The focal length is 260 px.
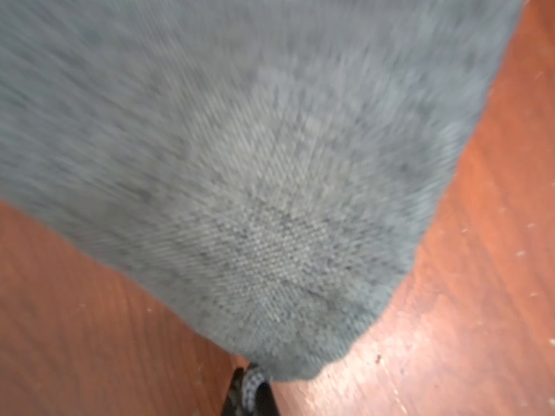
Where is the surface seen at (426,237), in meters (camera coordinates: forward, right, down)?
(0.131, 0.069, 0.013)

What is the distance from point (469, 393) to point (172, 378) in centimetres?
13.0

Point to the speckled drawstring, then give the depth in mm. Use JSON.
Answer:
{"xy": [252, 384], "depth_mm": 79}

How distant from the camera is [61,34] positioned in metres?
0.101

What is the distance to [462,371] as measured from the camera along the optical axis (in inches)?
4.83

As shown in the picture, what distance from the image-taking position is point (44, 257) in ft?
0.333

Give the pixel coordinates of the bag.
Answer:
(246, 166)

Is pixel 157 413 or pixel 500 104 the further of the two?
pixel 500 104

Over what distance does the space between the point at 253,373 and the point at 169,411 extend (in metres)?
0.047

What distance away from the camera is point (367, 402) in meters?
0.113

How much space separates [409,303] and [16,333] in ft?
0.555

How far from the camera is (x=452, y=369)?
0.122 m

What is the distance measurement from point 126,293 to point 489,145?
185mm

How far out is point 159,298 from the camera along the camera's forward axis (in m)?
0.106

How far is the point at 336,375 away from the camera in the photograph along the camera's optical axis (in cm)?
11.3

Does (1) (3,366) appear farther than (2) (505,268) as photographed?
No

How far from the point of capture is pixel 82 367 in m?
0.097

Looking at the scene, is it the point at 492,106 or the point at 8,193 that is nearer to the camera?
the point at 8,193

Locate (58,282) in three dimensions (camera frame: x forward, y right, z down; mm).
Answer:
(101, -92, 29)
